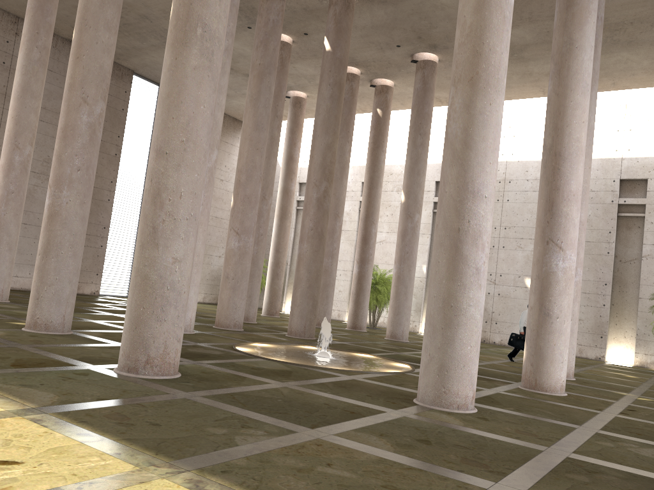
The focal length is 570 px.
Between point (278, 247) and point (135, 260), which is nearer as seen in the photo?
point (135, 260)

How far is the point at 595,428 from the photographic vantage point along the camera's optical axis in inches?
301

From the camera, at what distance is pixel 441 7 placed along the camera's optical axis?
17.5 metres

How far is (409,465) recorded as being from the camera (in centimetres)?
484

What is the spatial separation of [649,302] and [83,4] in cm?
2134

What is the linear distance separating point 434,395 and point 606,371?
1238 centimetres

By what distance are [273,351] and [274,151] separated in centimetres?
1009

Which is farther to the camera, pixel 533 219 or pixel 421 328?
pixel 421 328

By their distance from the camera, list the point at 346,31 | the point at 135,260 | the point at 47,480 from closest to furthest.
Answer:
1. the point at 47,480
2. the point at 135,260
3. the point at 346,31

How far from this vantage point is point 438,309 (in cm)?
785

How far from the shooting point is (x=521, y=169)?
2517cm

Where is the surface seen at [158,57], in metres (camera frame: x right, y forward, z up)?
(-7.26, 24.35, 8.06)

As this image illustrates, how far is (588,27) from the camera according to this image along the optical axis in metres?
11.2

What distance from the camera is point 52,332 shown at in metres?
10.5

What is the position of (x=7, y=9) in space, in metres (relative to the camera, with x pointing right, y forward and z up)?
(-12.08, 21.41, 8.90)

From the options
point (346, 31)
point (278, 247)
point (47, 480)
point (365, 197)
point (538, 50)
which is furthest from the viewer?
point (278, 247)

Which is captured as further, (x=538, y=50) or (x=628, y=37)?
(x=538, y=50)

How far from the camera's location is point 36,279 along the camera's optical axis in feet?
34.8

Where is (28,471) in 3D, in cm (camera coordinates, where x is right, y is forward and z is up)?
(-193, 367, -147)

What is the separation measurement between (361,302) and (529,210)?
8558mm

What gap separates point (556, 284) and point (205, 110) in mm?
7203

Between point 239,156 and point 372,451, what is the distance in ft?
41.5

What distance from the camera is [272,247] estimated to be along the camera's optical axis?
85.2 ft
